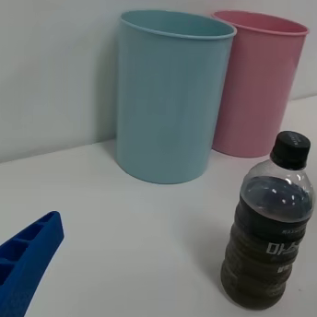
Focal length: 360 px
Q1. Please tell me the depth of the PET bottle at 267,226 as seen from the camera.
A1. approx. 31.7 cm

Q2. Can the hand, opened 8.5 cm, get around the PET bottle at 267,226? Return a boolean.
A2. true

